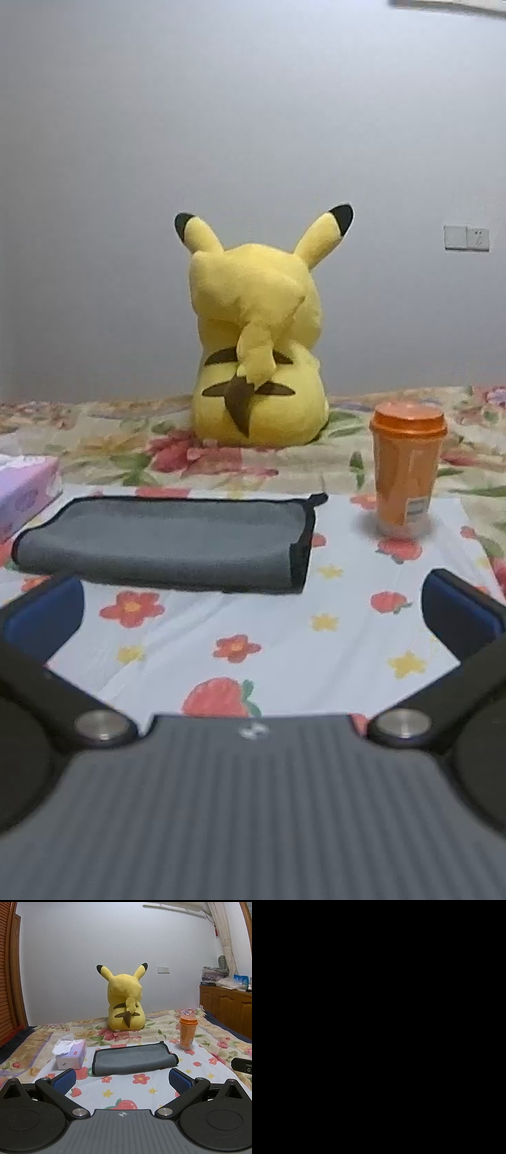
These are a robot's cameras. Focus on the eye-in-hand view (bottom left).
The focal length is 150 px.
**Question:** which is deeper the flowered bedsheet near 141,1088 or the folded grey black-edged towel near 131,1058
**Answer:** The folded grey black-edged towel, by depth.

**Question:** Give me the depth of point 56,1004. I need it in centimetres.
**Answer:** 174.7 cm, roughly.

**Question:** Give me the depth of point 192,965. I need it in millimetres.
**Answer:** It's roughly 1805 mm from the lens.

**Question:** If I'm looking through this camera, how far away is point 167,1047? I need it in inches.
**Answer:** The depth is 23.4 in.

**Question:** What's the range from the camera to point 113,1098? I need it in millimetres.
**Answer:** Close to 350 mm.

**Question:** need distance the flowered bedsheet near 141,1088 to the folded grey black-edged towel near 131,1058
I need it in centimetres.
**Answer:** I'd say 14.6 cm.

